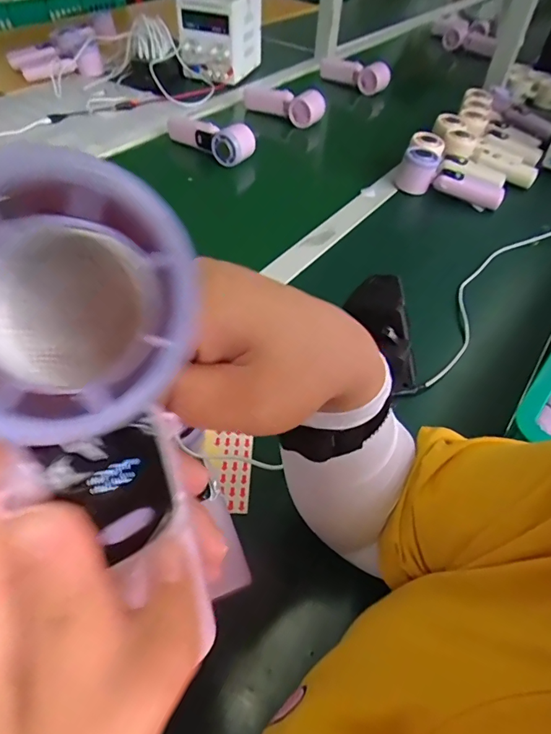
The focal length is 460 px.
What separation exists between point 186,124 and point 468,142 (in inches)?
19.27

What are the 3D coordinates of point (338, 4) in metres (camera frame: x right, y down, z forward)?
(0.156, -0.889, 1.125)

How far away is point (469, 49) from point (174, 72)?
927 mm

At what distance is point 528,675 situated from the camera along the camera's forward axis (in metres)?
0.18

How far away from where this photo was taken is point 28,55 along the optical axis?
1003 millimetres

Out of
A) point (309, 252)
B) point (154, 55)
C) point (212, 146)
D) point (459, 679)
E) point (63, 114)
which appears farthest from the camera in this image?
point (154, 55)

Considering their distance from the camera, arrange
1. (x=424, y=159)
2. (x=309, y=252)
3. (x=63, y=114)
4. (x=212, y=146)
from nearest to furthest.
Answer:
(x=309, y=252) < (x=424, y=159) < (x=212, y=146) < (x=63, y=114)

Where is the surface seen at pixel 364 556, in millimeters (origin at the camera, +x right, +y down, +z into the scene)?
(63, 133, 321)

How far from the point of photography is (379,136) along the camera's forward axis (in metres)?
1.12

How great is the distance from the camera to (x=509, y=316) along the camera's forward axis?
25.03 inches

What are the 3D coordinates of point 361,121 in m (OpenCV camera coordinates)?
(0.214, -0.607, 1.135)

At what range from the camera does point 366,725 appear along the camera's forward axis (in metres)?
0.21

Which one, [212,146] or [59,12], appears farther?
[59,12]

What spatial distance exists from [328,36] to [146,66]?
52.4 centimetres

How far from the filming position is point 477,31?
1365mm

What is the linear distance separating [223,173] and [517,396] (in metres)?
0.62

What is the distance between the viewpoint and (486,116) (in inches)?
33.46

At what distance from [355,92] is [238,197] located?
494 millimetres

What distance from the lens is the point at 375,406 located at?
0.23 metres

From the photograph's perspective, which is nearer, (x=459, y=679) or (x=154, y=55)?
(x=459, y=679)

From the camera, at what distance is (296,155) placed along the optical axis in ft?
3.12

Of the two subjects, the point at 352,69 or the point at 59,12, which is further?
the point at 59,12

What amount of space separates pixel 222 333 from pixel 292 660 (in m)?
0.27
